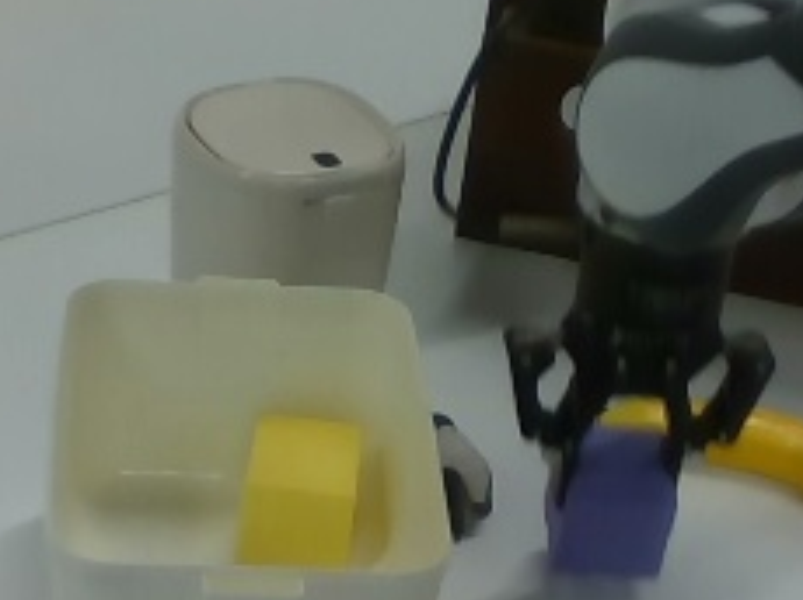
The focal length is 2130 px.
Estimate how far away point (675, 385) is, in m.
1.082
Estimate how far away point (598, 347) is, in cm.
107.6
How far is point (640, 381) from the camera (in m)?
1.088
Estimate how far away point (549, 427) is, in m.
1.105
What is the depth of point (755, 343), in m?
1.098
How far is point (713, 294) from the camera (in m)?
1.042
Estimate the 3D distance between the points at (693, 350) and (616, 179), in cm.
22.8
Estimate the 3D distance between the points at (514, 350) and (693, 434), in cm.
10.7
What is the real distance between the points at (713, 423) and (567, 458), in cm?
7.9
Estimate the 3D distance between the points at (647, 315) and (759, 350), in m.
0.087
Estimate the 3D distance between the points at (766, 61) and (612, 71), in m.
0.075
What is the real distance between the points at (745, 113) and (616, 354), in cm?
26.8
